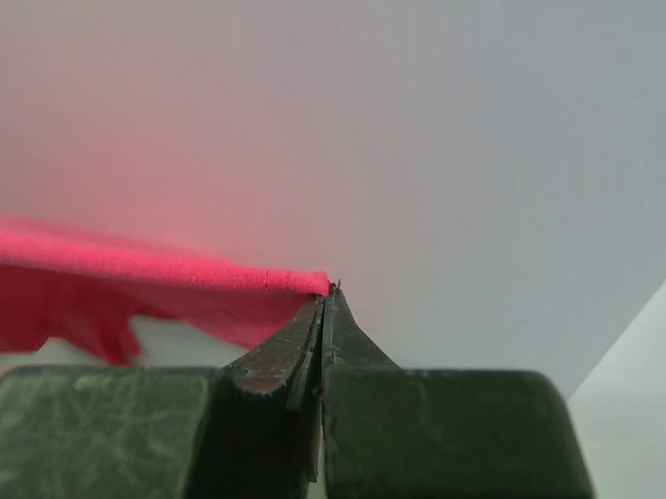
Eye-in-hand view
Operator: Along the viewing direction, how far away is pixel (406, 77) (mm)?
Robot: Pixel (406, 77) sits about 317 mm away.
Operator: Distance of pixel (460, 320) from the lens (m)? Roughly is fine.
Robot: The depth is 0.47 m.
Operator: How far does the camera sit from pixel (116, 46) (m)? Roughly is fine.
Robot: Maybe 0.33 m.
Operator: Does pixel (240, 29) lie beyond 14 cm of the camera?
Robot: Yes.
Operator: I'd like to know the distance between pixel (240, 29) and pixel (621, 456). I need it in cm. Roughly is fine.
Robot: Close to 54 cm.
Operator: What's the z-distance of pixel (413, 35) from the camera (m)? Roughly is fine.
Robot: That's 0.30 m.
